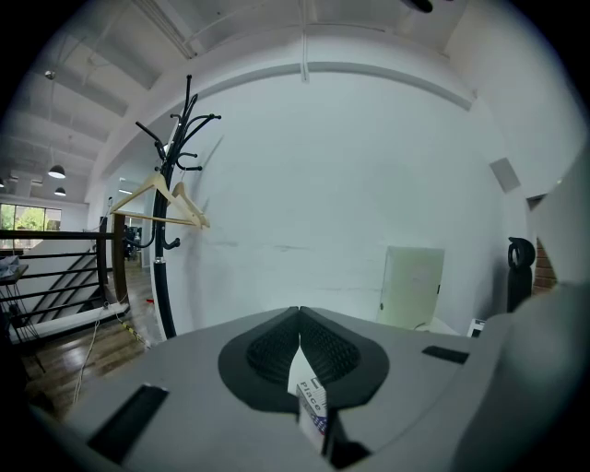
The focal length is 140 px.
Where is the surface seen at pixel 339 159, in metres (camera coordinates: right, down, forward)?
(0.176, -0.321, 0.525)

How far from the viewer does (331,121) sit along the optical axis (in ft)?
1.75

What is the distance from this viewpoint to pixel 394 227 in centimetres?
48.5

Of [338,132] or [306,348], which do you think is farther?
[338,132]

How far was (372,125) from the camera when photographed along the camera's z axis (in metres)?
0.51

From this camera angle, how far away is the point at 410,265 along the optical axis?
422 millimetres

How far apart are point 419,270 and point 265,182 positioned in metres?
0.70

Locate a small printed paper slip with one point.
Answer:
(312,397)

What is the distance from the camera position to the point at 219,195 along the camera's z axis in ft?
1.98

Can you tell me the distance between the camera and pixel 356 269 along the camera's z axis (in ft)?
1.64

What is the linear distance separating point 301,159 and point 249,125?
1.230ft

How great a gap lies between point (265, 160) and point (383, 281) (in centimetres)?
70.2

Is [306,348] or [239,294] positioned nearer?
[306,348]

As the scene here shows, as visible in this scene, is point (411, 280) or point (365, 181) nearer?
point (411, 280)

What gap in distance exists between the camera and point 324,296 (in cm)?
51.5

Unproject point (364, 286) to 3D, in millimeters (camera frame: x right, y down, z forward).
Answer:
(260, 191, 493)

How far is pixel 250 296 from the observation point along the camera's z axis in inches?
22.23

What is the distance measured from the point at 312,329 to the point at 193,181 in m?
0.89

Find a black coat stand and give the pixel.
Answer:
[168, 172]
